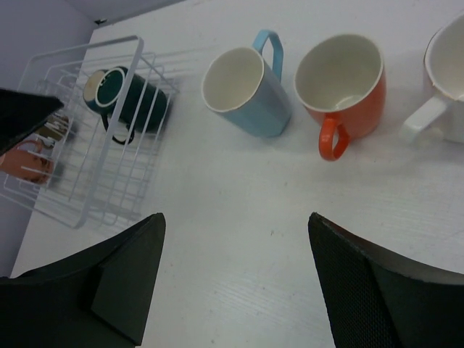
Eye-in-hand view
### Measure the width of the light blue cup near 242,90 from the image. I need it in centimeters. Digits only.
9.0

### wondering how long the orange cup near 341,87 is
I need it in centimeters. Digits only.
10.6

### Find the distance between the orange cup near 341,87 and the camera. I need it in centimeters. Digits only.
32.8

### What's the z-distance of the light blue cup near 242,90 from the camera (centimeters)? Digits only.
35.9

